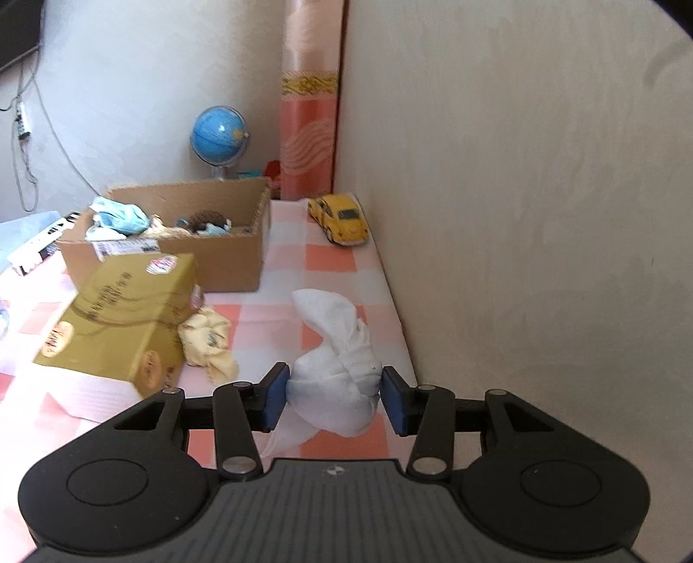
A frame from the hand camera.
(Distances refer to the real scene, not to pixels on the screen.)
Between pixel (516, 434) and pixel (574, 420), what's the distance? In the real scene, pixel (516, 434) and pixel (574, 420) are separated by 5.0 centimeters, point to point.
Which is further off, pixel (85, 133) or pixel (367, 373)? Checking pixel (85, 133) against pixel (367, 373), the farther from the camera turns out to be pixel (85, 133).
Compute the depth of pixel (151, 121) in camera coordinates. The camera depth at pixel (151, 121) is 100.4 centimeters.
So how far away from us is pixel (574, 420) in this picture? Pixel (574, 420) appears at a camera distance of 8.6 centimeters.
